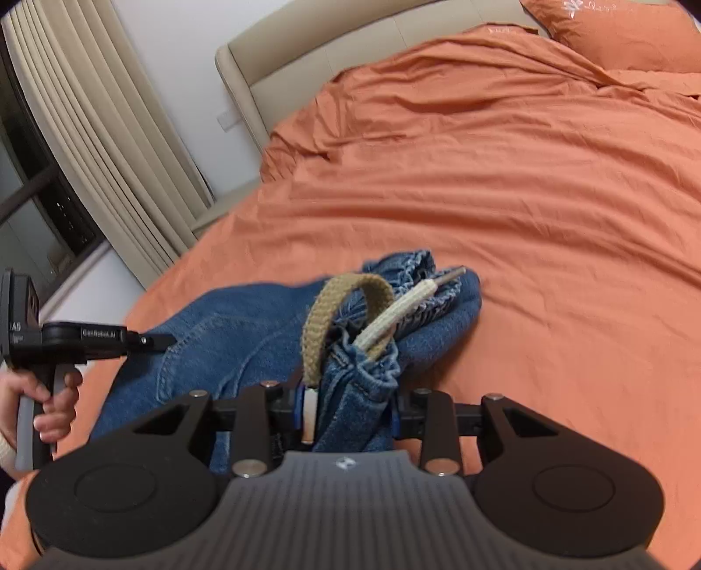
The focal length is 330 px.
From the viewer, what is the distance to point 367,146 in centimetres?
65.1

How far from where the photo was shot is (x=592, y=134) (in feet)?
1.064

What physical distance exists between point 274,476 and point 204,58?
166.9cm

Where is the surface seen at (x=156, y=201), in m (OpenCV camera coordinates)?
(-0.846, -0.407, 1.203)

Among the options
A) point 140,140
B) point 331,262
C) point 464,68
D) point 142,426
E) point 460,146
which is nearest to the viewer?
point 142,426

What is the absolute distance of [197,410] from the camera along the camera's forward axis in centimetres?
7.7

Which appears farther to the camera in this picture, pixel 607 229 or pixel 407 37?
pixel 407 37

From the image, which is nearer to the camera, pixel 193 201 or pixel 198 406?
pixel 198 406

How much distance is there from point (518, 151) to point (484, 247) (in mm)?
220

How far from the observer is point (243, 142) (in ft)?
4.564

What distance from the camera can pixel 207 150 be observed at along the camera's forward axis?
1458mm

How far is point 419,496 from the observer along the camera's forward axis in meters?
0.048

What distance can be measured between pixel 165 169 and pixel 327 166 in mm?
1079

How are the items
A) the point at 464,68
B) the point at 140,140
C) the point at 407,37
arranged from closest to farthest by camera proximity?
the point at 464,68 → the point at 407,37 → the point at 140,140

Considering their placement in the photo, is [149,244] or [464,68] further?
[149,244]

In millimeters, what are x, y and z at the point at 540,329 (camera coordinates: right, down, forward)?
(136, 25, 202)

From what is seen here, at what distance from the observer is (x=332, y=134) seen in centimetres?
77.4

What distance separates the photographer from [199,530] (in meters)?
0.037

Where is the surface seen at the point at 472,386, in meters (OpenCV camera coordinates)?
(0.082, 0.061, 0.199)

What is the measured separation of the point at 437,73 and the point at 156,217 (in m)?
1.199

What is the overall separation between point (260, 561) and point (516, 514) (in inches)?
1.64

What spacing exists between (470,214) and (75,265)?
1481 mm

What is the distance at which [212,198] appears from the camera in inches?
61.81
